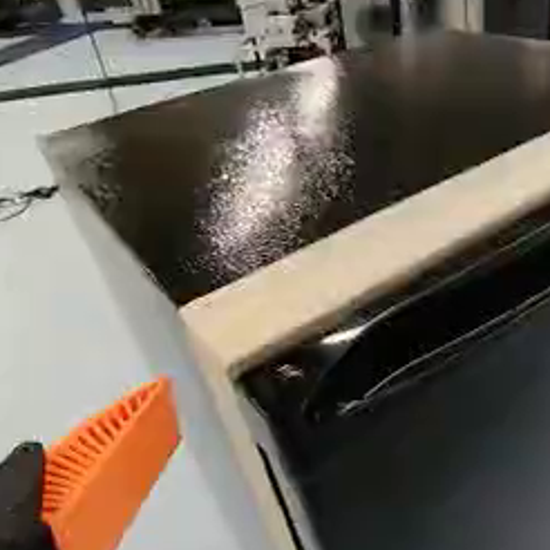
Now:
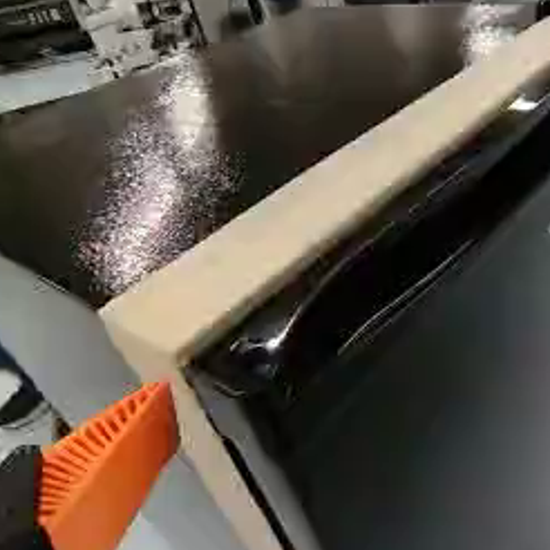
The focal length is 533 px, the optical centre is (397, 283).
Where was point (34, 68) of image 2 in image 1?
[190, 35]
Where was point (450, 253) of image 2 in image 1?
[502, 315]
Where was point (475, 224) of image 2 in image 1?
[534, 289]
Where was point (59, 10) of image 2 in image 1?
out of view
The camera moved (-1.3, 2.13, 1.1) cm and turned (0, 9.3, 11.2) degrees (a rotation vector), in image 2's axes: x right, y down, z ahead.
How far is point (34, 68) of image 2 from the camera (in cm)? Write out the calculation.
Same point in image 1: (190, 35)
Lens distortion: too large to triangulate
Depth by eye ≈ 473.2 cm
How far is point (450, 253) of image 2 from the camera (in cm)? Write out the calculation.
Same point in image 1: (502, 315)
Lens distortion: small
With the camera's turn undone = (502, 315) rotated by (0, -9.3, -11.2) degrees = (419, 302)
Disparity in y = 302 - 253 = 49 px
Pixels from centre = 302 - 283 = 19 px
Depth = (focal length * move down - pixels from centre * move ahead) / disparity = (533 * 2.13 - 19 * 1.1) / 49 = (1135.29 - 20.9) / 49 = 1114.39 / 49 = 22.7 cm
